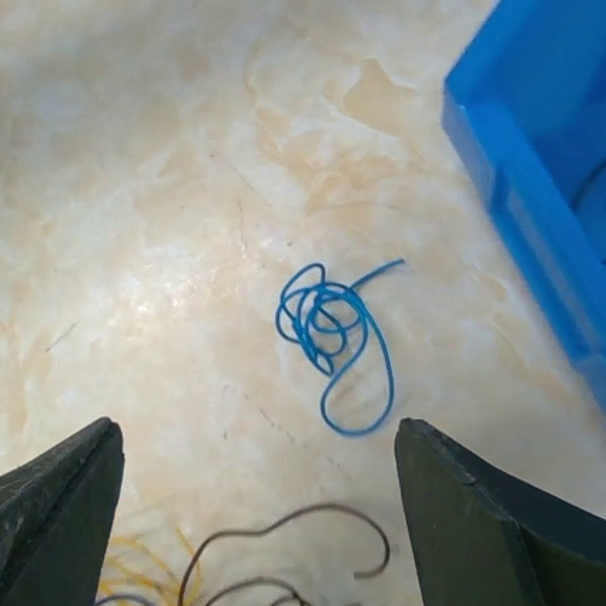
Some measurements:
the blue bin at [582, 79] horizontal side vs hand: right
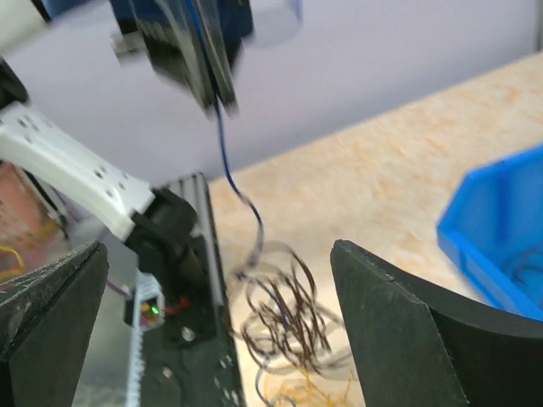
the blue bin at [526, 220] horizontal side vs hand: right
